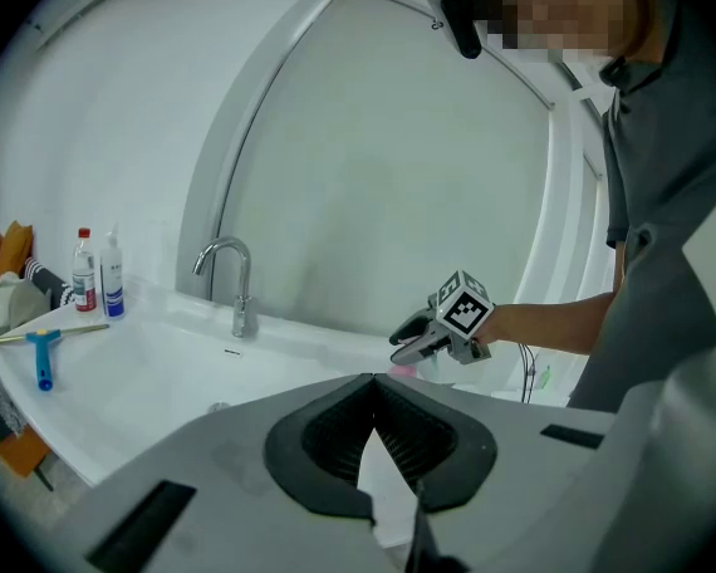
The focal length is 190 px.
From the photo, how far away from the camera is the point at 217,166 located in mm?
494

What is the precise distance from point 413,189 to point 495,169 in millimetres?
486

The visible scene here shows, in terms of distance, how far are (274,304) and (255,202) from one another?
38.4 cm

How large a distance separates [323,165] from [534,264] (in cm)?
120.9

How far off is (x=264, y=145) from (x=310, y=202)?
0.286 m

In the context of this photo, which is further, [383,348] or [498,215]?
[498,215]

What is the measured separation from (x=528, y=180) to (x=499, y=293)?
674 millimetres

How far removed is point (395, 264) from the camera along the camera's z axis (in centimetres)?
74.1

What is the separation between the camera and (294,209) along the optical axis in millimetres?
636

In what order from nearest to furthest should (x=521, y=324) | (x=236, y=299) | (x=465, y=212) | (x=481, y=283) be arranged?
1. (x=521, y=324)
2. (x=236, y=299)
3. (x=465, y=212)
4. (x=481, y=283)

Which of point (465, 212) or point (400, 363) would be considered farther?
point (465, 212)

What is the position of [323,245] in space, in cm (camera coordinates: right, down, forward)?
(-12.7, -14.9, 68.2)

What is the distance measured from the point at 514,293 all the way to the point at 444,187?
737 mm

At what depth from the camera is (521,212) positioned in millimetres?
787

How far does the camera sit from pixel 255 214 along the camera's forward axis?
0.618 metres

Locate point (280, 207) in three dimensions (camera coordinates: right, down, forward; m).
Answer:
(-0.277, -0.279, 0.627)

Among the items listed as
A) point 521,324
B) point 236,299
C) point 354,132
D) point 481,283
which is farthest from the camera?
point 481,283

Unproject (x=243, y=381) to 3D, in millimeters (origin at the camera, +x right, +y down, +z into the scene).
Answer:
(-297, 243, 423)

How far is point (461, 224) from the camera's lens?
0.745 metres

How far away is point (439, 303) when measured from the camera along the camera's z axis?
0.277m

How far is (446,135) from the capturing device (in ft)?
2.090

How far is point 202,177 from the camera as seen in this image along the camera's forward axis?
0.447 metres

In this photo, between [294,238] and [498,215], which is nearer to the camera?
[294,238]
